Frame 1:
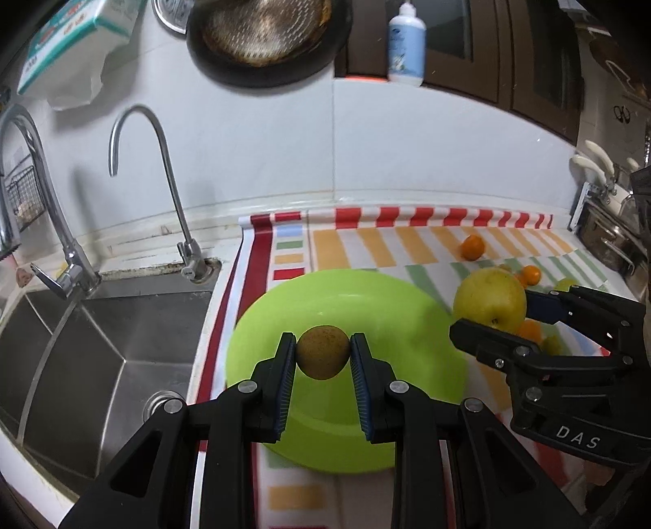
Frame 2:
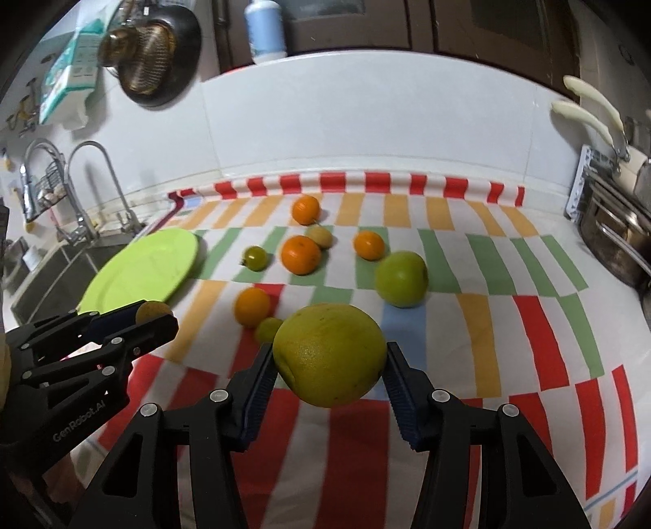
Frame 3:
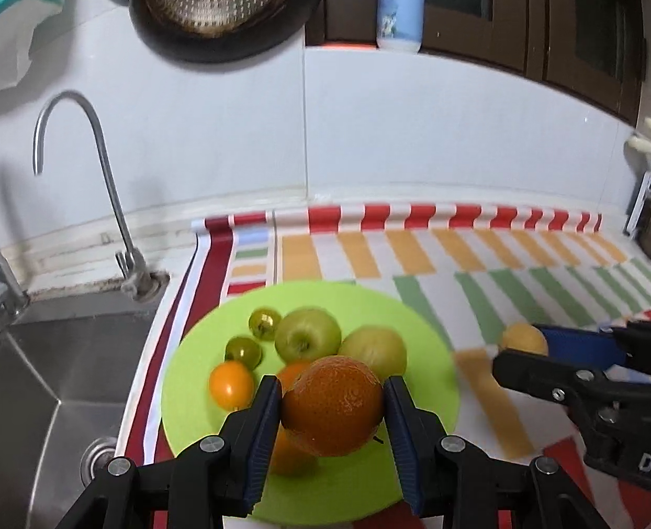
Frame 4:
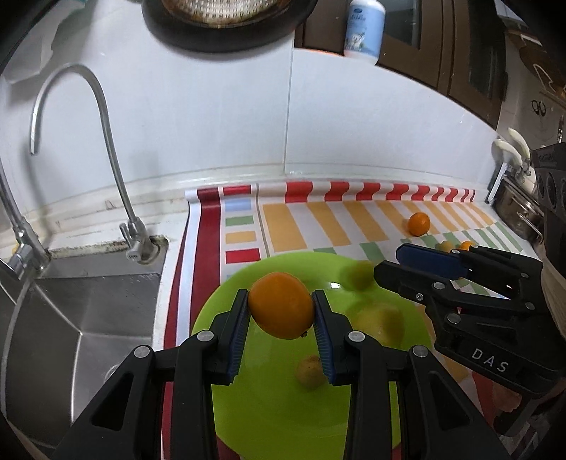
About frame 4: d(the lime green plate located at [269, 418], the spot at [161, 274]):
20.6 cm
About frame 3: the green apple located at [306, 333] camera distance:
22.0 cm
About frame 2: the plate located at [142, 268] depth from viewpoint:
30.2 cm
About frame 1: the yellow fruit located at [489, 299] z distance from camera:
11.2 cm
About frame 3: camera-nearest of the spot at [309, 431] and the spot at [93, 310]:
the spot at [309, 431]
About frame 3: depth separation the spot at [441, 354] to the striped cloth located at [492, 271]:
12.9 cm
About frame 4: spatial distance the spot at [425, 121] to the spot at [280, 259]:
38.6 cm
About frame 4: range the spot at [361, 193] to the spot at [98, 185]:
47.3 cm
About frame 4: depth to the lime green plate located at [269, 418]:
12.3 cm
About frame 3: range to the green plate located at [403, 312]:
27.4 cm
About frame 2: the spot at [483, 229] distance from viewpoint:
30.4 cm
